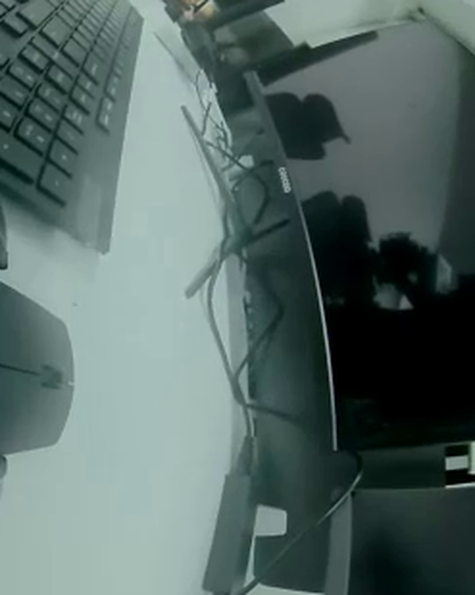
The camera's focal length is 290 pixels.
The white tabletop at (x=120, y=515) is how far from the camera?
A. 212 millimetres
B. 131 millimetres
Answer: B
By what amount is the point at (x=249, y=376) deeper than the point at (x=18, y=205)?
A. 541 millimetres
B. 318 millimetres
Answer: B
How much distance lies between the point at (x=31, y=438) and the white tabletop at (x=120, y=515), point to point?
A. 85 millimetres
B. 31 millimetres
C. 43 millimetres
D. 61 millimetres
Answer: A
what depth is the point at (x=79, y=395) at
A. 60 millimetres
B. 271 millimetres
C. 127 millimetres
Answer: C
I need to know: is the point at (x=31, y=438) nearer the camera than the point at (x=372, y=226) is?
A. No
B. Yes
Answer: B
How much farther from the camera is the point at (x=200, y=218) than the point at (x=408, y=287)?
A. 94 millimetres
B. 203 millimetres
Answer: A
